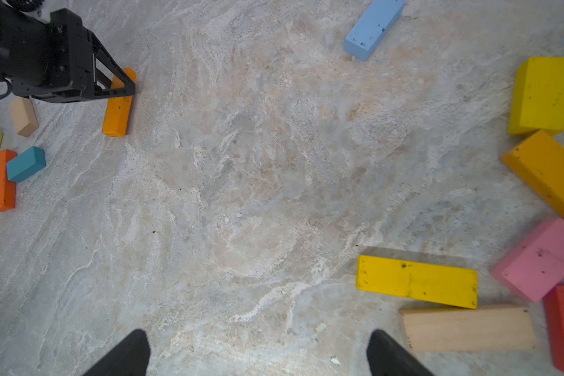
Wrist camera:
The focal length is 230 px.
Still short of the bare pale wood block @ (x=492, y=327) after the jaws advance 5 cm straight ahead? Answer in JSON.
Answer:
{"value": true}
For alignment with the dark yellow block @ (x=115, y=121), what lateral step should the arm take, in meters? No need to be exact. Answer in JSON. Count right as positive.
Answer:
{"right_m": -0.20}
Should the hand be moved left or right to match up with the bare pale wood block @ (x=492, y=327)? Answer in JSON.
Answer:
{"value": "right"}
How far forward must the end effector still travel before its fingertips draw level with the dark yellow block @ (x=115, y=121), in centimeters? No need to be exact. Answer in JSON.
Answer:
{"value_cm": 27}
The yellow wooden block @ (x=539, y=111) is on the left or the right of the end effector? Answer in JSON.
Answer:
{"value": "right"}
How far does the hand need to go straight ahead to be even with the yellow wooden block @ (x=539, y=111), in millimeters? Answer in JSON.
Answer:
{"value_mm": 157}
